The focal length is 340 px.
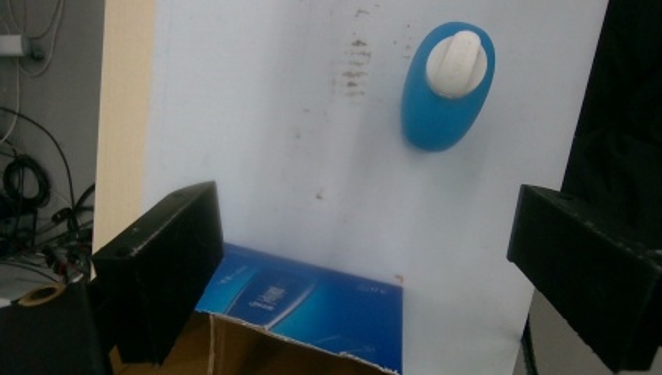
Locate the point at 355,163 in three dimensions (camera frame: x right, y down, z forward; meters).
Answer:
(0.028, -0.028, 0.394)

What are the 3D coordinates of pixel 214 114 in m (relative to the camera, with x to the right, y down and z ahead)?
(-0.146, -0.091, 0.422)

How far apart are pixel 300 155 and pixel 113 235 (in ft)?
1.009

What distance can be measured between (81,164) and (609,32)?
1501mm

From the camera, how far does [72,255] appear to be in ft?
3.964

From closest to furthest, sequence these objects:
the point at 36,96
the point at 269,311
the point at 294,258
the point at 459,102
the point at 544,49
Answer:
the point at 459,102 < the point at 269,311 < the point at 544,49 < the point at 294,258 < the point at 36,96

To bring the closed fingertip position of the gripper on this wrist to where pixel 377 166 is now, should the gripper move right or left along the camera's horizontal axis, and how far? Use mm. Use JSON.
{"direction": "right", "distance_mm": 43}

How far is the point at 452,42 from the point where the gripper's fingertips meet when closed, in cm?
12.5

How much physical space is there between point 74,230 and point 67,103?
459mm

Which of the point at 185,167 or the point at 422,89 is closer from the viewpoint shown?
the point at 422,89

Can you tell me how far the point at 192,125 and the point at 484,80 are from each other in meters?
0.354

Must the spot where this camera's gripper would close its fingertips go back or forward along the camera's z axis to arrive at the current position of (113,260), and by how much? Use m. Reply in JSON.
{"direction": "back", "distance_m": 0.051}

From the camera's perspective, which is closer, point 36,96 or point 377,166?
point 377,166

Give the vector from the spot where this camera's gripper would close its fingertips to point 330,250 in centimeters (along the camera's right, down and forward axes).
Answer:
(-1.1, 6.9, 29.8)

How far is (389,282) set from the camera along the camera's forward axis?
1.317 ft

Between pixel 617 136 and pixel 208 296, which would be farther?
pixel 617 136

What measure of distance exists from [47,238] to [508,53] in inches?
62.77

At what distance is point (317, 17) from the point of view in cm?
38.5

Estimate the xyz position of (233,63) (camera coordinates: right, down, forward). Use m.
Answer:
(-0.119, -0.151, 0.410)

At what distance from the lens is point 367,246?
15.82 inches

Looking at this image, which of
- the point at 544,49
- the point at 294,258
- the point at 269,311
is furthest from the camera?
the point at 294,258

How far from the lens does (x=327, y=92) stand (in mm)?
392

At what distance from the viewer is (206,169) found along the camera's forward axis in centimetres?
43.2

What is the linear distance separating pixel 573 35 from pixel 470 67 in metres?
0.245

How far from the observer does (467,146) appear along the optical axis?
36.8 cm

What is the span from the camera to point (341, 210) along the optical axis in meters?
0.403

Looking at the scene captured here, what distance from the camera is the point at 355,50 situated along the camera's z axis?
1.247 feet
